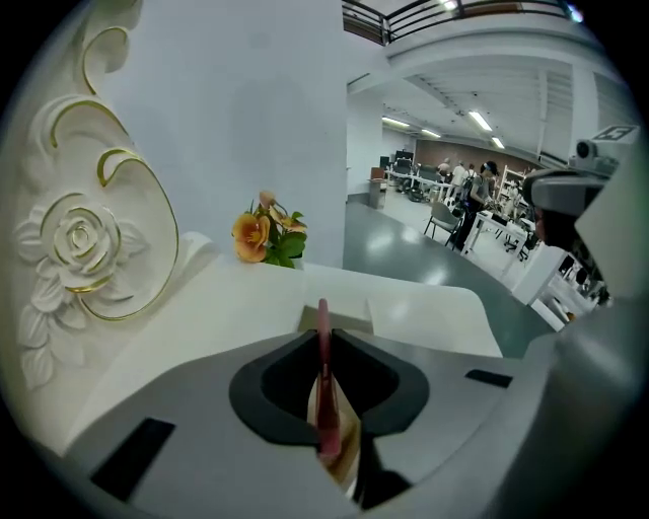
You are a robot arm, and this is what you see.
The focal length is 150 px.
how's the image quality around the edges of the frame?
dark corners with fisheye distortion
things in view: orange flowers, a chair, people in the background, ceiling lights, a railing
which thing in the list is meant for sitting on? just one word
chair
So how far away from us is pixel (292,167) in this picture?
369 millimeters
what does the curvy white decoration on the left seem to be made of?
it looks like molded plaster or resin with gold-colored trim.
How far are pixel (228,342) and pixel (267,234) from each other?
114 millimeters
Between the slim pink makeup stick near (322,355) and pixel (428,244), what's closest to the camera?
the slim pink makeup stick near (322,355)
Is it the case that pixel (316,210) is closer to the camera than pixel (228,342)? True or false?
false
